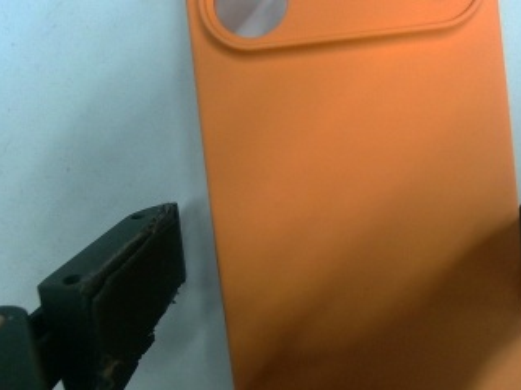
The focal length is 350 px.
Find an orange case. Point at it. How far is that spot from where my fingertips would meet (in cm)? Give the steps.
Where the fingertips would meet: at (344, 218), depth ~ 11.4 cm
Orange case: at (355, 134), depth ~ 8.4 cm
Forward = object depth - fingertip depth = 8.4 - 11.4 = -3.0 cm
Right of the fingertips ~ 0.0 cm
Down from the fingertips ~ -2.2 cm
Straight-line distance = sqrt(forward**2 + right**2 + down**2) = sqrt((-3.0)**2 + 0.0**2 + (-2.2)**2) = 3.7 cm
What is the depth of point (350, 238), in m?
0.077
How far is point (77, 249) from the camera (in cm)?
9.9
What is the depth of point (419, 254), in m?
0.078
